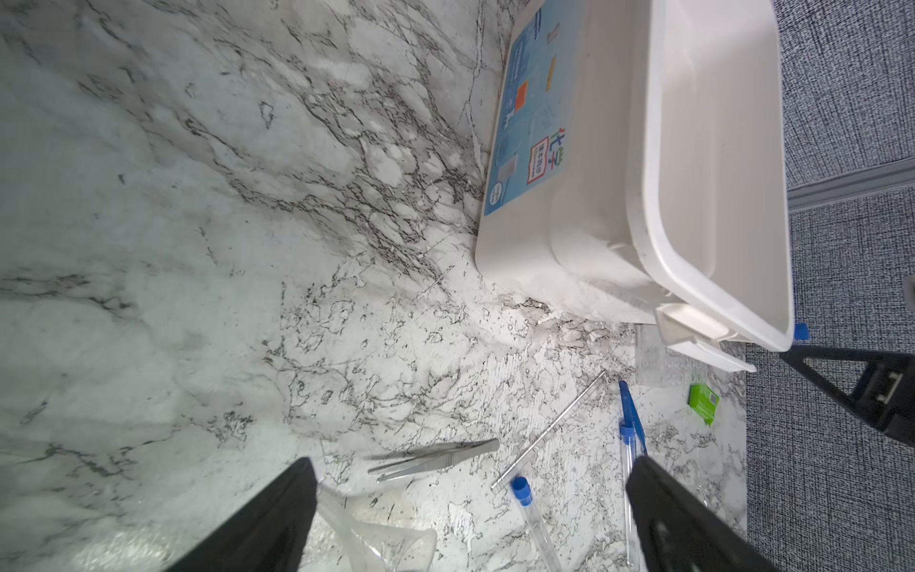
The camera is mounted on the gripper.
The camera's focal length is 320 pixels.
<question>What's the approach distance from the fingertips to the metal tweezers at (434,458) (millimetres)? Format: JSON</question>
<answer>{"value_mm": 111}</answer>
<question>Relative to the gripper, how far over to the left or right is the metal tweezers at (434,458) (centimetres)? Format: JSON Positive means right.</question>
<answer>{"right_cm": -2.6}</answer>
